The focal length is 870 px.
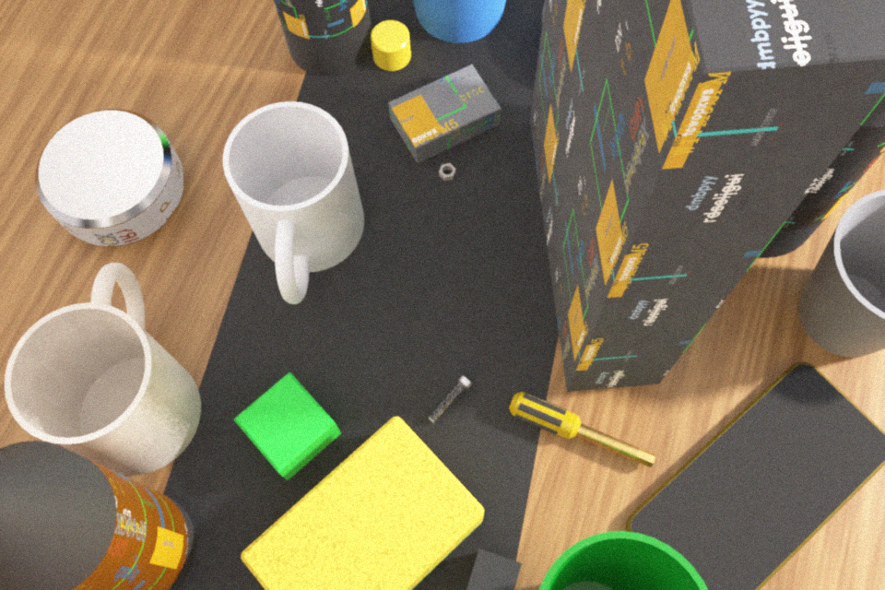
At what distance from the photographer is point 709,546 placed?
1.543 ft

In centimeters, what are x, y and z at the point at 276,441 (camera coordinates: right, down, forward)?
(-9.1, 8.0, 47.5)

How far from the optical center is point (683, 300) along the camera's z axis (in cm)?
37.9

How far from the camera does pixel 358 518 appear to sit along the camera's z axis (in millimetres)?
451

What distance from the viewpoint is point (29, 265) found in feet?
1.804

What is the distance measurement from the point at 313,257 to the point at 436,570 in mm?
195

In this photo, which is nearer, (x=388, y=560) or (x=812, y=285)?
(x=388, y=560)

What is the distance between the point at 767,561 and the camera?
0.467 m

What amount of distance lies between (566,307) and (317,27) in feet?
0.785

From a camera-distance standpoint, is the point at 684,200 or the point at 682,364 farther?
the point at 682,364

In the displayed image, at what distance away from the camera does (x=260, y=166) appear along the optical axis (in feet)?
1.729

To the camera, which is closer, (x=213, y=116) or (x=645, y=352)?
(x=645, y=352)

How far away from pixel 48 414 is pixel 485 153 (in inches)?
12.07

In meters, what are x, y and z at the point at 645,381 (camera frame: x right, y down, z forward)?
(0.118, 0.050, 0.503)

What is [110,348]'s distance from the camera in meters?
0.498

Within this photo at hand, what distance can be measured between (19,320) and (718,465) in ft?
1.403

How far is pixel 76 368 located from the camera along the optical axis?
49.1 centimetres
